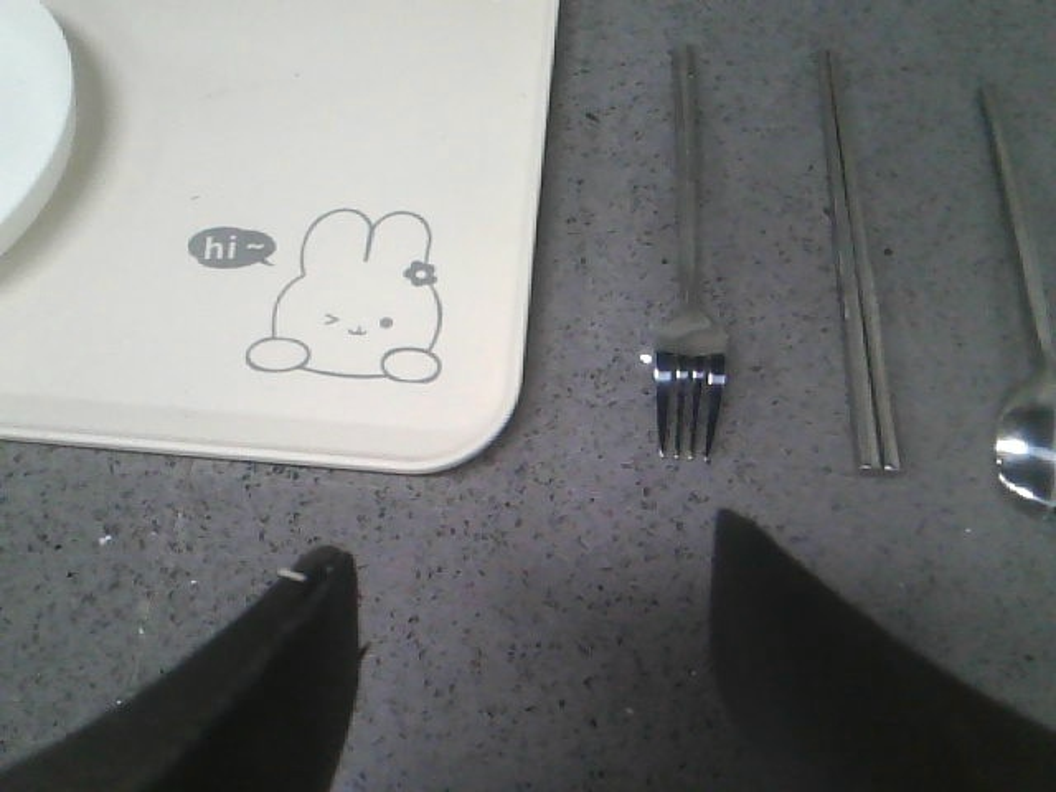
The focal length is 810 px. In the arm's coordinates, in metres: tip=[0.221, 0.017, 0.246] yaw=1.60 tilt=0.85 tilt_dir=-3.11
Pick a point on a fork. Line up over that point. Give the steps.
Fork: at (690, 339)
Where the gripper would land: (543, 706)
Error right in the image ≈ 0.054 m
Error up in the image ≈ 0.118 m
Image right, in the arm's axes = (cos(yaw), sin(yaw)) = (cos(1.60), sin(1.60)) = (-0.029, 1.000)
Image up, in the arm's axes = (-sin(yaw), cos(yaw)) = (-1.000, -0.029)
Move = error right × image right + error up × image up = 0.054 × (-0.029, 1.000) + 0.118 × (-1.000, -0.029) = (-0.120, 0.051) m
Goal = tip + move = (0.221, 0.017) + (-0.120, 0.051) = (0.101, 0.068) m
Distance to move = √((-0.120)² + 0.051²) = 0.130 m
Lined up to begin with (within 0.02 m)? 0.130 ≥ 0.02, so no
